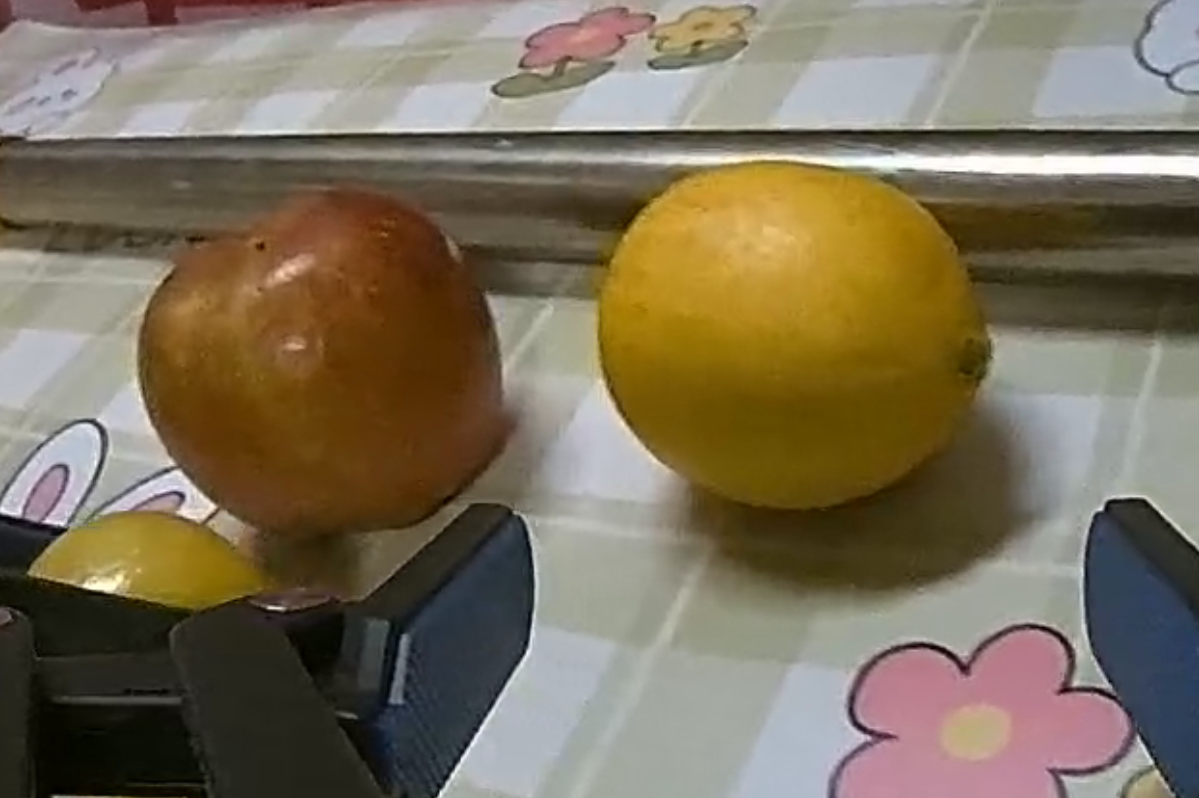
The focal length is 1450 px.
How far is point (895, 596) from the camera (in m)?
0.215
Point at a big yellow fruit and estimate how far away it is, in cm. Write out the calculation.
Location: (795, 338)
Opposite edges: (598, 337), (987, 337)
Apparent size = 987 - 598 = 389 px
Physical size ≈ 6.0 cm
Distance from the camera = focal length × physical size / apparent size = 1450 × 6.0 / 389 = 22.4 cm
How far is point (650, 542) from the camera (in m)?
0.239
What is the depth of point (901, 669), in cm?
20.2
